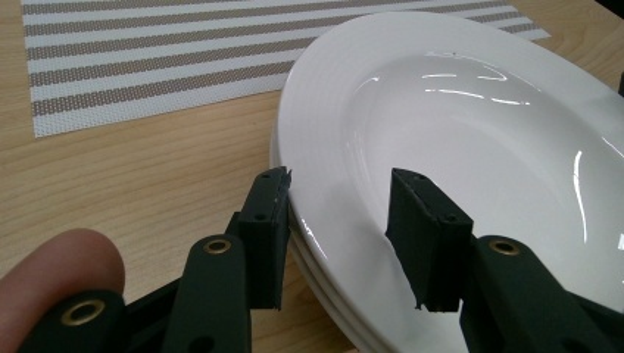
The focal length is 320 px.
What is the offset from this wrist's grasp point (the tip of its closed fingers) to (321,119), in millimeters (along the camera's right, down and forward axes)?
(-7, -28, 8)

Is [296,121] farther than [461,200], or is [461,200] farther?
[461,200]

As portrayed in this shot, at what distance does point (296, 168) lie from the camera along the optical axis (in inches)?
3.96

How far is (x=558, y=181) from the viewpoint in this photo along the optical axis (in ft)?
0.573

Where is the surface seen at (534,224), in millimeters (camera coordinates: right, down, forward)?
(116, 25, 163)

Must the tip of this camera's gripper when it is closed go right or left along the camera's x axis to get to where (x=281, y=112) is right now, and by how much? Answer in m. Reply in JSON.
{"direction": "left", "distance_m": 0.021}

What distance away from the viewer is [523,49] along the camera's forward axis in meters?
0.195

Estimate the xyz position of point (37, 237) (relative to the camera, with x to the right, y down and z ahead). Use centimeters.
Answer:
(-11.3, 2.6, 13.1)

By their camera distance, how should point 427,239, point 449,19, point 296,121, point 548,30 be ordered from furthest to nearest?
point 548,30 → point 449,19 → point 296,121 → point 427,239

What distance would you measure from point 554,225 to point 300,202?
0.147 meters

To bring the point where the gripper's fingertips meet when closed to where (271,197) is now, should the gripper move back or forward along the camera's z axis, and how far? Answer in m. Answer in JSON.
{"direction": "back", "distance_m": 0.034}

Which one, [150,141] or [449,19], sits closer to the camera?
[150,141]

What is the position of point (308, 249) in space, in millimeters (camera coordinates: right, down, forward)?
(-1, 21, 90)

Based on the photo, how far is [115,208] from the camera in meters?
0.144

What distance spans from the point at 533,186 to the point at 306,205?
148mm

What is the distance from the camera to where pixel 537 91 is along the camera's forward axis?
0.184 m

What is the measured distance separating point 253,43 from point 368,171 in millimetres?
142

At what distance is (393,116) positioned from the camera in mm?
173

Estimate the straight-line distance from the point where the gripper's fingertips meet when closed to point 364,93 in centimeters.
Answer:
6.5

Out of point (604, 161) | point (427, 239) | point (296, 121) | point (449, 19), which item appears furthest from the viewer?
point (449, 19)

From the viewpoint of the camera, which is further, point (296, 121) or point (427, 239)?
point (296, 121)

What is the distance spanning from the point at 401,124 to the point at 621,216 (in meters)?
0.117

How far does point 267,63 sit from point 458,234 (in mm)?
186

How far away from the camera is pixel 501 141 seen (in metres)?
0.187

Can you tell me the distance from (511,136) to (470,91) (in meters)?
0.036

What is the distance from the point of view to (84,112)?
0.550 feet

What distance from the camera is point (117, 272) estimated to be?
0.219 ft
